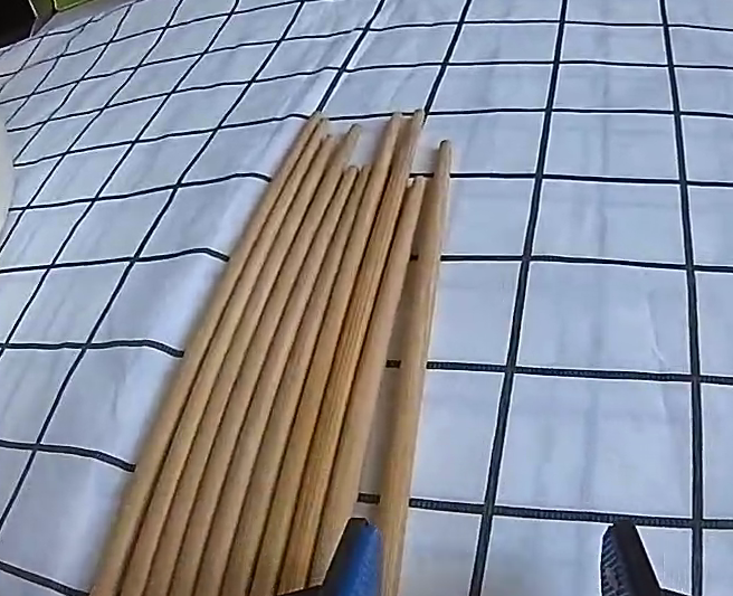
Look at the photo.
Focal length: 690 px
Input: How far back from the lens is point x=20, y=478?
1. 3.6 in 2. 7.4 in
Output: 2. 7.4 in
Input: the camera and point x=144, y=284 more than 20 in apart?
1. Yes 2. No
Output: 2. No
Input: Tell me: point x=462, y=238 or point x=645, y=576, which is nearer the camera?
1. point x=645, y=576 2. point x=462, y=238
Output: 1. point x=645, y=576
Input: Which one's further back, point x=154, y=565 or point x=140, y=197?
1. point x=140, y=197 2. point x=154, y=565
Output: 1. point x=140, y=197
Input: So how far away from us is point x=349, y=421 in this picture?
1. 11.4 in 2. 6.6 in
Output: 2. 6.6 in
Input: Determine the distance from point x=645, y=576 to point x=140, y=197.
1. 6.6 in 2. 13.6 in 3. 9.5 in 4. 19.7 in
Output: 3. 9.5 in
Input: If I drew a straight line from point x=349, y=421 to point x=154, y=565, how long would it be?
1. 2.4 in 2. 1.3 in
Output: 1. 2.4 in
